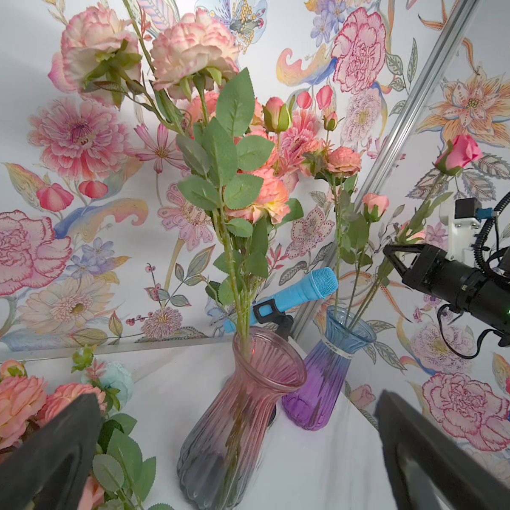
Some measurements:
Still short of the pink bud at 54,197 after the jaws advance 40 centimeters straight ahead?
no
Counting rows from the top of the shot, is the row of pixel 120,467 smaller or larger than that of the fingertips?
larger
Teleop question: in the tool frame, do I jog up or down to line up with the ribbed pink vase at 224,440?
down
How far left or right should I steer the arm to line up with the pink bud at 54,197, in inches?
left: 10.5
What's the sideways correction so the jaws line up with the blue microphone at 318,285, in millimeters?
right: 131
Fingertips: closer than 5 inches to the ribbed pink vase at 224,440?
no
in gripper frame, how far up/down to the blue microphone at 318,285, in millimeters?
down: 177
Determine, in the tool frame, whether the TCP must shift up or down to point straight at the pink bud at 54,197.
down
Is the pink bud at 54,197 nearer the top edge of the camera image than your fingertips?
yes
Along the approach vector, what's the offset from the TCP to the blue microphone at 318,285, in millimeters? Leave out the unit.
335
